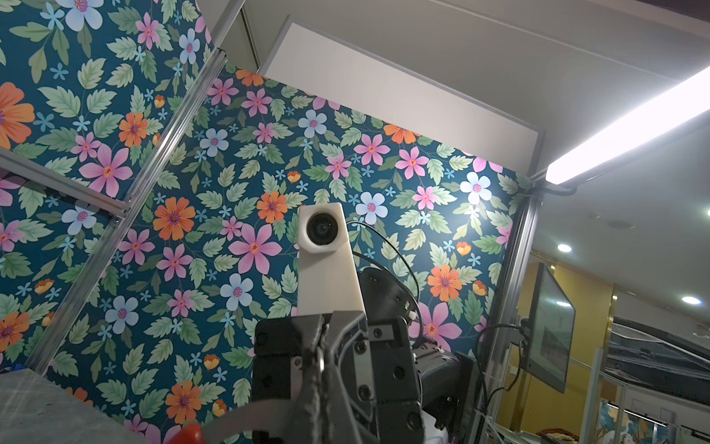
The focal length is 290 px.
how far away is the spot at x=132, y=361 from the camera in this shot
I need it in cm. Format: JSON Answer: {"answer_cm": 66.3}
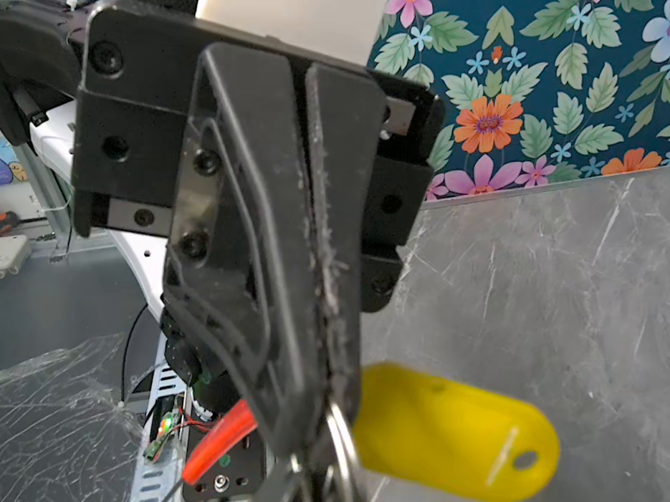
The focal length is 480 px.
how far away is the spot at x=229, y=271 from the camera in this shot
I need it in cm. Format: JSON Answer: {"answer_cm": 12.1}
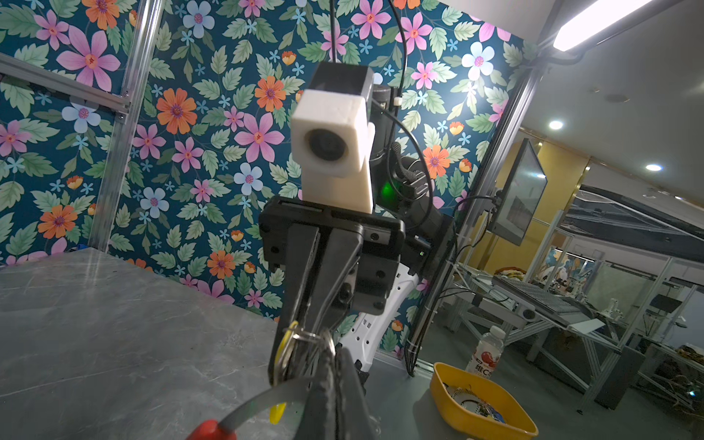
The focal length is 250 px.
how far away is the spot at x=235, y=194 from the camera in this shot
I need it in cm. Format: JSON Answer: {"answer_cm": 74.0}
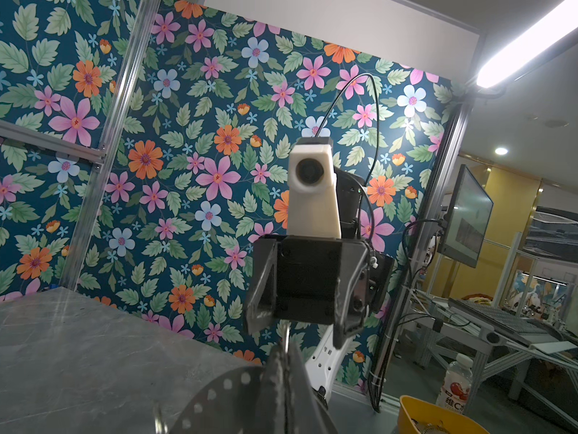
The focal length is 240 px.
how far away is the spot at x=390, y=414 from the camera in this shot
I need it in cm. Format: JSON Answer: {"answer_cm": 68.9}
